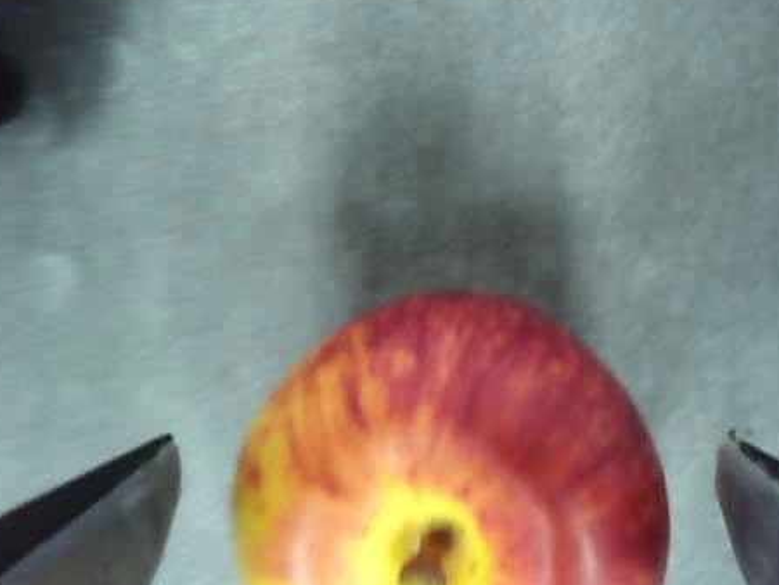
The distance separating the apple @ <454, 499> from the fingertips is 2.0 cm.
